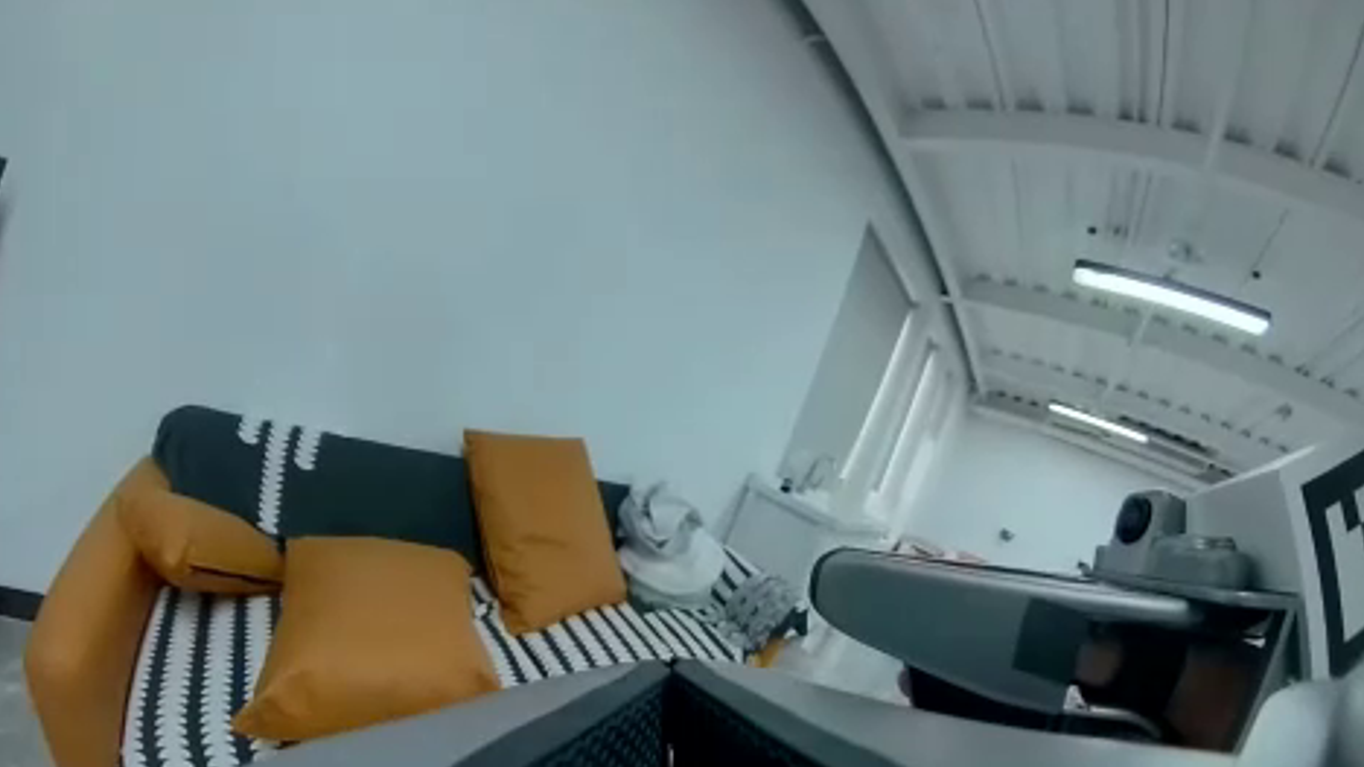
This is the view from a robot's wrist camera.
[request] How long is the cushion seen at (546, 540) at its longest point? No need to be exact.
[reply] 488mm
